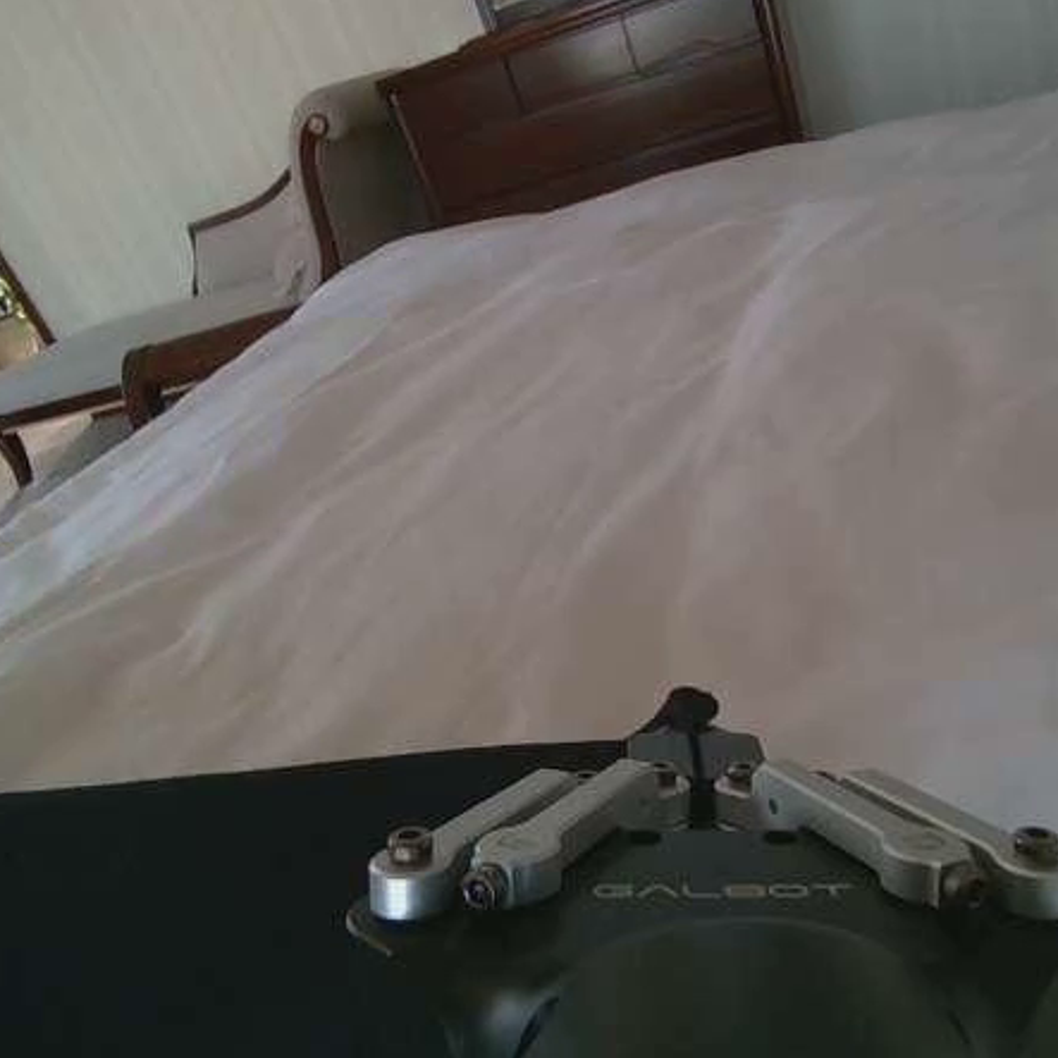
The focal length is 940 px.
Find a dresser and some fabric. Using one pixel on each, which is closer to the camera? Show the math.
Dresser: pixel (657, 75), depth ≈ 257.2 cm
Fabric: pixel (970, 443), depth ≈ 40.5 cm
Depths: 40.5 < 257.2
Closer: fabric
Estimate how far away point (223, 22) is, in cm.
318.2
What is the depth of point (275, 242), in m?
3.376
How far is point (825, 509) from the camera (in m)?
0.396
